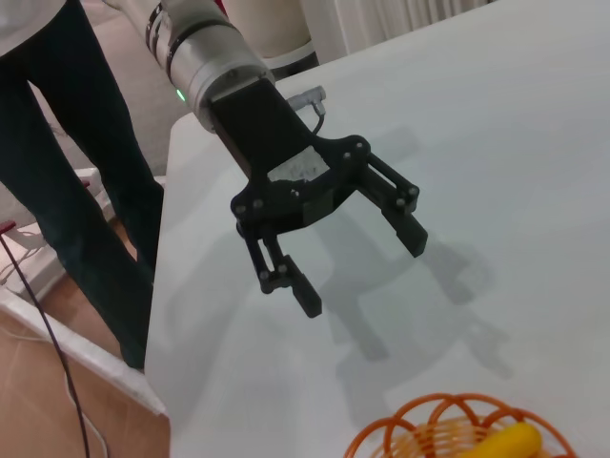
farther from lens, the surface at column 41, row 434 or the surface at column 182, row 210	the surface at column 41, row 434
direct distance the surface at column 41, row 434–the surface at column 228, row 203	118.5cm
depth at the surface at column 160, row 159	220.2cm
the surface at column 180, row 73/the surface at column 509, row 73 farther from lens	the surface at column 509, row 73
